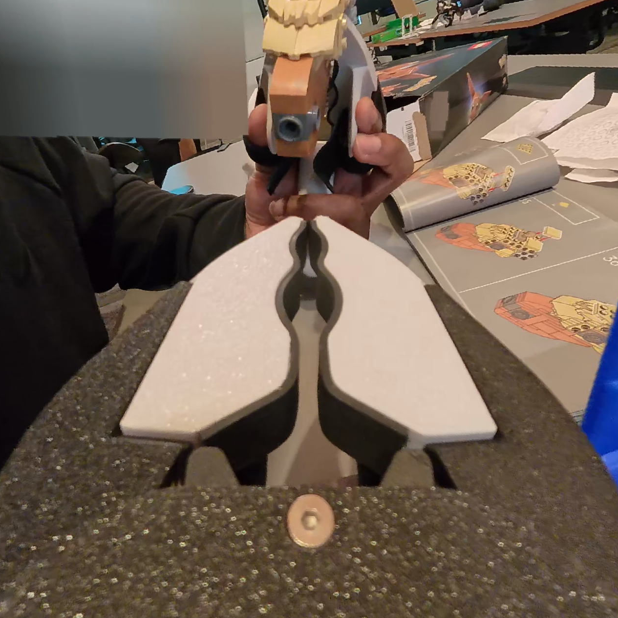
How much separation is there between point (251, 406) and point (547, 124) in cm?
43.0

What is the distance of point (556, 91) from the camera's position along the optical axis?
1.637ft

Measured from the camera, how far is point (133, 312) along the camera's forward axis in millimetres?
367

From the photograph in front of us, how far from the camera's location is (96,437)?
66 millimetres

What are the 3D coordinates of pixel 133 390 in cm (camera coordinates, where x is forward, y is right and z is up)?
(7.3, -3.1, -1.3)

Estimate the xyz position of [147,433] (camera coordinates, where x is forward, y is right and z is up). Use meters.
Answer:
(0.067, -0.026, -0.019)

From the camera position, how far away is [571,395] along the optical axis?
0.597ft

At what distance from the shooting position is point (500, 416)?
0.071m

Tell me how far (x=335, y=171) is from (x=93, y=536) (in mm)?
233

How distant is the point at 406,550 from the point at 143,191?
418mm

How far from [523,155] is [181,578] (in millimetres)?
349

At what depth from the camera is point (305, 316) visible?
11.28 inches

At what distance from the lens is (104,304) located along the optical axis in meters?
0.419

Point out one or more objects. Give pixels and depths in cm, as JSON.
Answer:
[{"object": "open instruction booklet", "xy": [526, 263], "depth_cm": 25.3}]

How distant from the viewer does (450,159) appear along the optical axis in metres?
0.418
